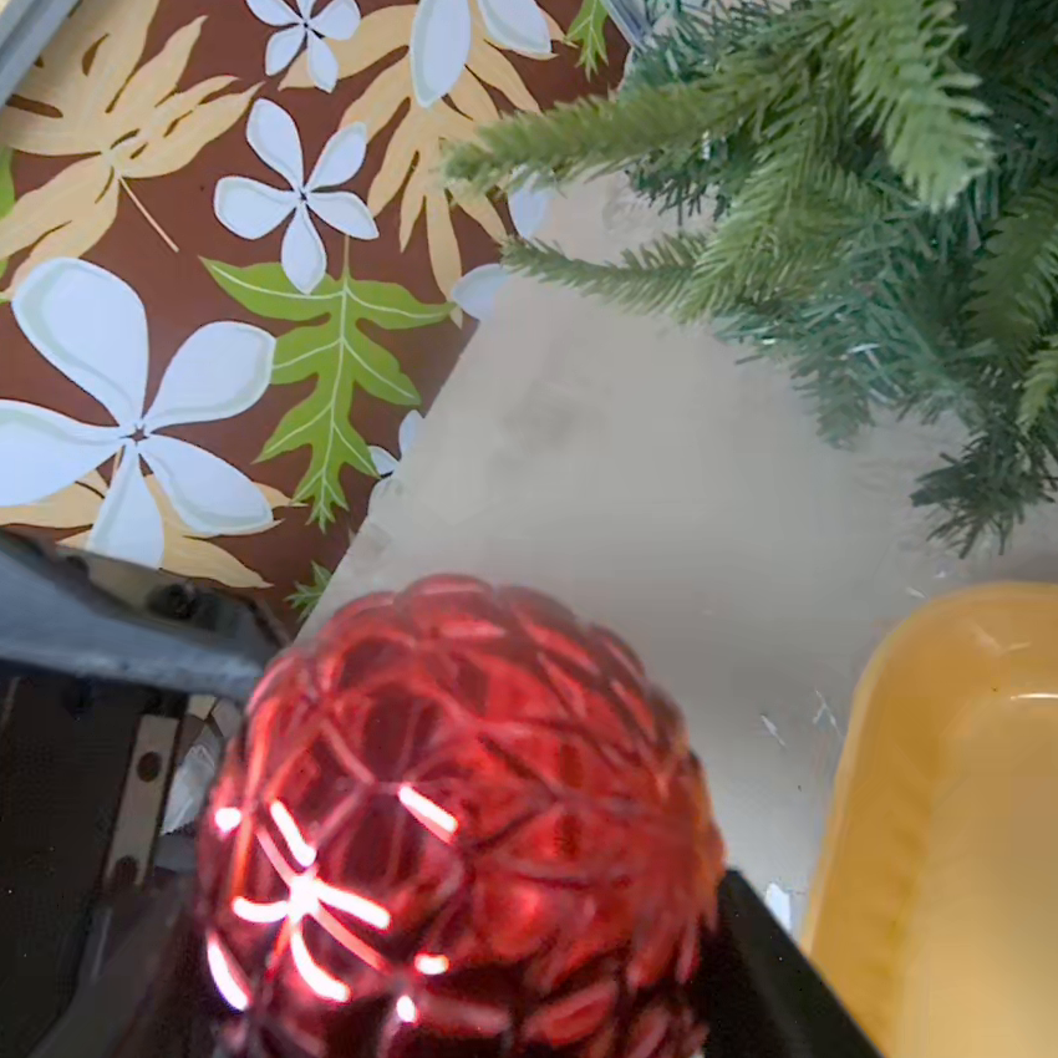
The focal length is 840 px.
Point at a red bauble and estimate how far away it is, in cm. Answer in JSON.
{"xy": [457, 865], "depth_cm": 6.9}
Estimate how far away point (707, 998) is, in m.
0.075
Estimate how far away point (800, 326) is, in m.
0.246
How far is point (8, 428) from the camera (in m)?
0.616
